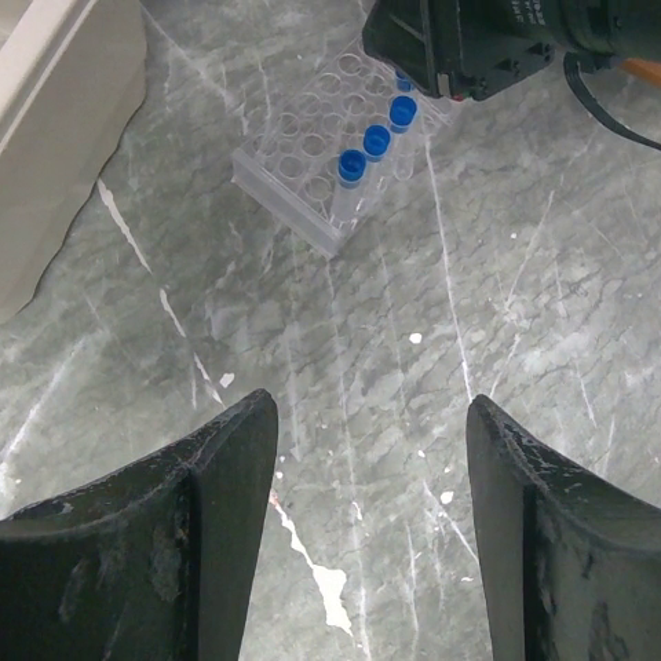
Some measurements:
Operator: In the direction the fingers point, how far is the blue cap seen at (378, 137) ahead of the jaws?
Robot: The blue cap seen at (378, 137) is 174 mm ahead.
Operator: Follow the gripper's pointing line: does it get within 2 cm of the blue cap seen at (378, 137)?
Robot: No.
